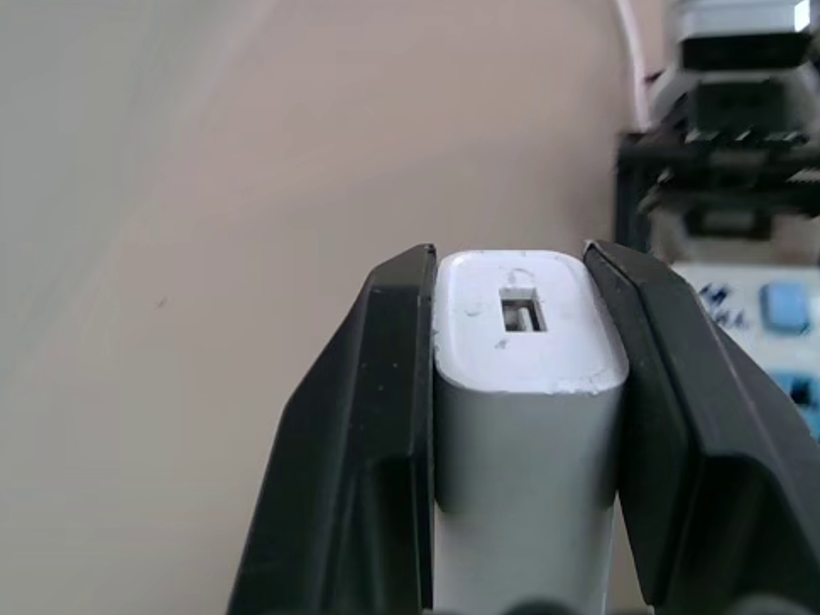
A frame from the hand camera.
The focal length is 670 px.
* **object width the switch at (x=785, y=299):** 13 mm
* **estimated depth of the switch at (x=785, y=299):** 204 mm
